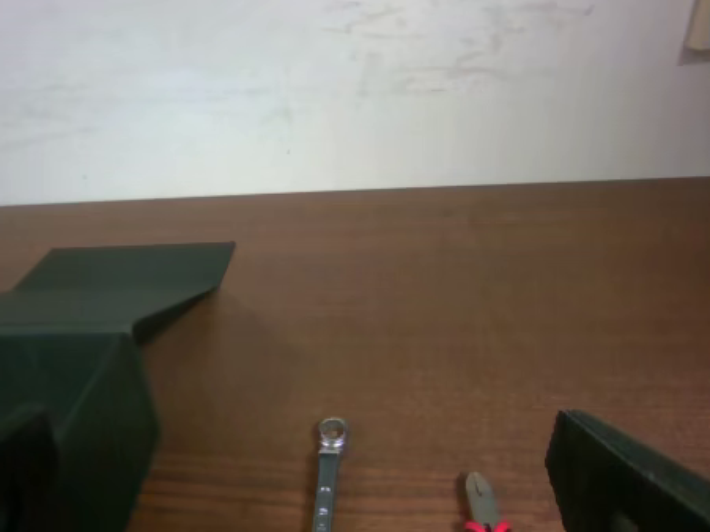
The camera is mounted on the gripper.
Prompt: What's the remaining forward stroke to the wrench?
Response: 166 mm.

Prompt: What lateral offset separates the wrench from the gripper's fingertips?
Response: 18 mm right.

